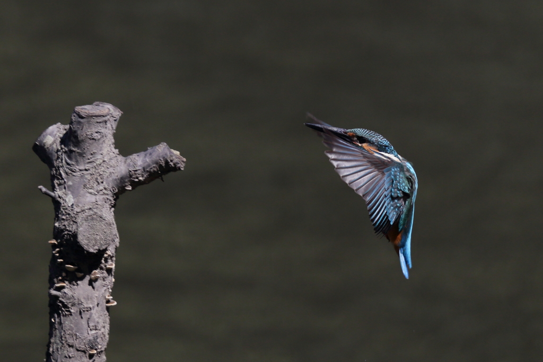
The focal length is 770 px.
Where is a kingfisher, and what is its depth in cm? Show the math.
Position in the image: (375, 180)
Edges: (308, 113), (410, 266)
Apparent span = sqrt((410 - 308)**2 + (266 - 113)**2) = 184 px
Physical span ~ 13.5 cm
Depth = focal length * physical span / apparent span = 770 * 13.5 / 184 = 56.5 cm
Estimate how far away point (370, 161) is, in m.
0.555
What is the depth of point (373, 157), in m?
0.553
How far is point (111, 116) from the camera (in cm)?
51.7
